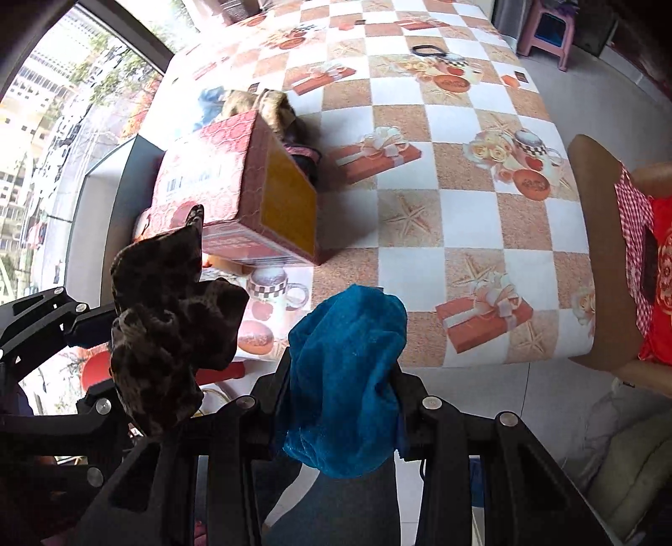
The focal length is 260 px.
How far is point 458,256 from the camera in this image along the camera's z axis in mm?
234

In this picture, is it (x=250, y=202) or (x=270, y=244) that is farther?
(x=270, y=244)

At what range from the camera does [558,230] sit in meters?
0.207

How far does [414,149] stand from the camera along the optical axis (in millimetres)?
252

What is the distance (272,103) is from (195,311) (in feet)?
0.763

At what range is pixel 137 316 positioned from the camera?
0.048m

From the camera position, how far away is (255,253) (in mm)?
206

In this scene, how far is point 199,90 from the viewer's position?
0.345 meters

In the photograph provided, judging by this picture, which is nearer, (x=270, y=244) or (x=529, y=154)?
(x=270, y=244)

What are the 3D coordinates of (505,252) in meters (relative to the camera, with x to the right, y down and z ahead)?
(0.169, -0.036, 0.223)

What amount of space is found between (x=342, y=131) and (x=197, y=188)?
8.42 inches

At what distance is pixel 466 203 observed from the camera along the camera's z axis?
0.774 ft

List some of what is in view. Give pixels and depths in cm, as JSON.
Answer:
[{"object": "blue fuzzy cloth", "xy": [344, 377], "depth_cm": 7.7}]

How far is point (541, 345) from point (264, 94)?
379mm

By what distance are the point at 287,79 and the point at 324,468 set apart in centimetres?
45.2

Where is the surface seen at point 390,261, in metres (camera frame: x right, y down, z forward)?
(0.050, -0.025, 0.248)

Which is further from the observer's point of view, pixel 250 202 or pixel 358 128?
pixel 358 128

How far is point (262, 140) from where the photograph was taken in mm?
135
